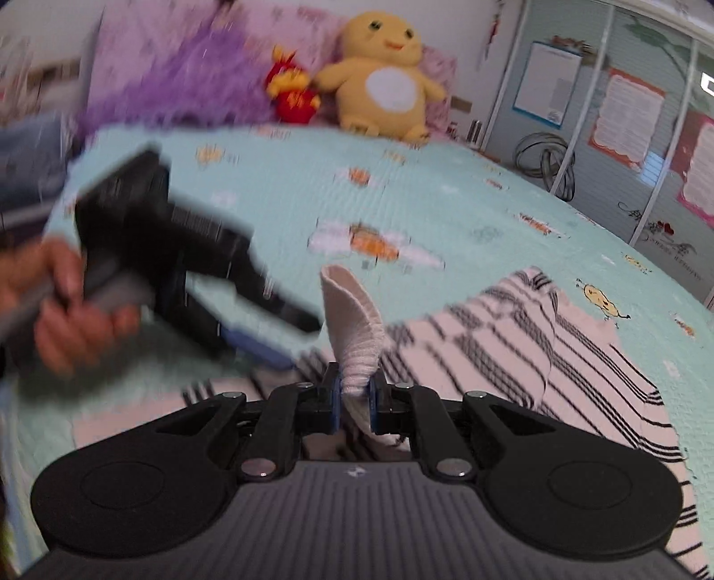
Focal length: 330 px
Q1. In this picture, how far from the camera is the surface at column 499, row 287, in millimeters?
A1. The surface at column 499, row 287 sits about 427mm away.

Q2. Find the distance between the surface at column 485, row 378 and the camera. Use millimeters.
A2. It's 256mm away.

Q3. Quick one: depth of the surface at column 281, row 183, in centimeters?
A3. 59.5cm from the camera.

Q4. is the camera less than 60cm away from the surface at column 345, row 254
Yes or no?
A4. Yes

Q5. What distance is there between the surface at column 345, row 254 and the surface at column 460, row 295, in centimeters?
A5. I'd say 15.7cm.

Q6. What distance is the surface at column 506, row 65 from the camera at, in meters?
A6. 1.924m or so.

